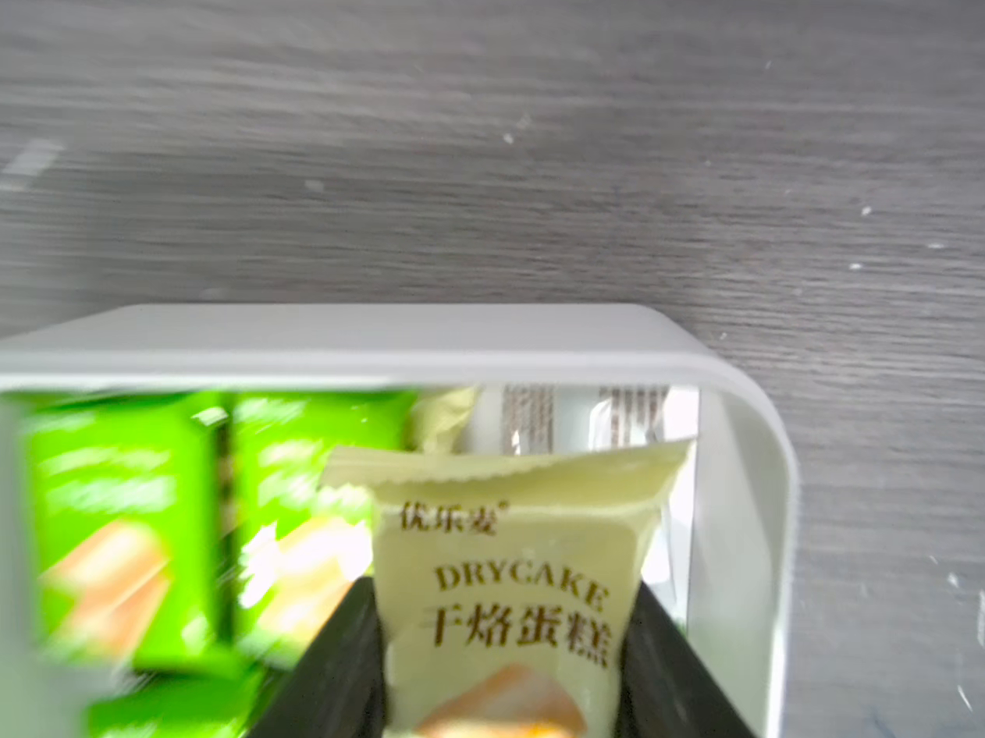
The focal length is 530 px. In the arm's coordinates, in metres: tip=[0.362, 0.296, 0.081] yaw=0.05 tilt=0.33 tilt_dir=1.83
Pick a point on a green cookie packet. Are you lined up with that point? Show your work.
Green cookie packet: pixel (304, 527)
Where the gripper would land: (519, 600)
Gap right in the picture ≈ -0.054 m
Gap up in the picture ≈ -0.005 m (measured in the arm's xy plane; from this camera angle, the point appears above the landing spot)
Picture right, in the arm's axes = (cos(yaw), sin(yaw)) = (cos(0.05), sin(0.05)) = (0.999, 0.050)
Picture up, in the arm's axes = (-sin(yaw), cos(yaw)) = (-0.050, 0.999)
Move = gap right × picture right + gap up × picture up = -0.054 × (0.999, 0.050) + (-0.005) × (-0.050, 0.999) = (-0.054, -0.008) m
Goal = tip + move = (0.362, 0.296) + (-0.054, -0.008) = (0.308, 0.288) m
Length of the move = √((-0.054)² + (-0.008)²) = 0.055 m
Lined up (within 0.02 m)? 0.055 ≥ 0.02, so no
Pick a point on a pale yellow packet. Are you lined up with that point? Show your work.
Pale yellow packet: pixel (513, 544)
Where the gripper would land: (519, 600)
Gap right in the picture ≈ 0.001 m
Gap up in the picture ≈ 0.024 m
Picture right, in the arm's axes = (cos(yaw), sin(yaw)) = (cos(0.05), sin(0.05)) = (0.999, 0.050)
Picture up, in the arm's axes = (-sin(yaw), cos(yaw)) = (-0.050, 0.999)
Move = gap right × picture right + gap up × picture up = 0.001 × (0.999, 0.050) + 0.024 × (-0.050, 0.999) = (0.000, 0.024) m
Goal = tip + move = (0.362, 0.296) + (0.000, 0.024) = (0.362, 0.320) m
Length of the move = √(0.000² + 0.024²) = 0.024 m
Lined up (within 0.02 m)? 0.024 ≥ 0.02, so no
